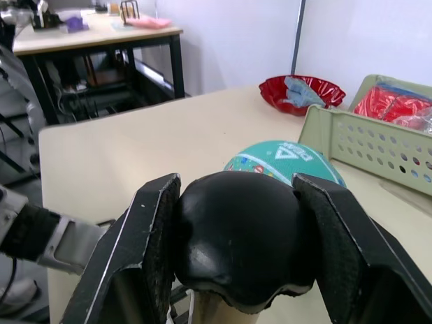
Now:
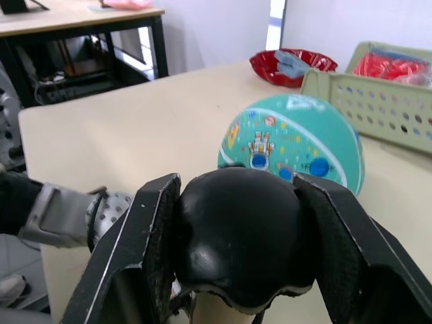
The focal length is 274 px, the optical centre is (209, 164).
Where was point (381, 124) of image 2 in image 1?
[380, 162]
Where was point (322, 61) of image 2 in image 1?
[330, 90]
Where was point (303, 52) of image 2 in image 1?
[313, 79]
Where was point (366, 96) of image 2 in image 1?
[366, 134]
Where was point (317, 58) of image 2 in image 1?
[326, 86]
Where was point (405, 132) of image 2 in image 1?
[404, 172]
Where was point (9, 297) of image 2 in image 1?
[20, 301]
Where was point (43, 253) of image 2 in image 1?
[51, 273]
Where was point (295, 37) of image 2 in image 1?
[308, 62]
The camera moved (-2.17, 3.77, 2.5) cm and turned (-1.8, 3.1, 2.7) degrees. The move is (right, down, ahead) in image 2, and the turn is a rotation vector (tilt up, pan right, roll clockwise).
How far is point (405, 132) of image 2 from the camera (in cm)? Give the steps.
Same point in image 1: (404, 172)
Lens distortion: too large to triangulate
Depth by eye ≈ 44.1 cm
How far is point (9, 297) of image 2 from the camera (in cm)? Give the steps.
Same point in image 1: (20, 301)
Lens distortion: small
Corrected for the turn = (20, 301) rotated by (1.8, -3.1, -2.7) degrees = (7, 305)
Shift in y = 305 − 297 = 8 px, too small to triangulate
Depth by eye ≈ 99.4 cm
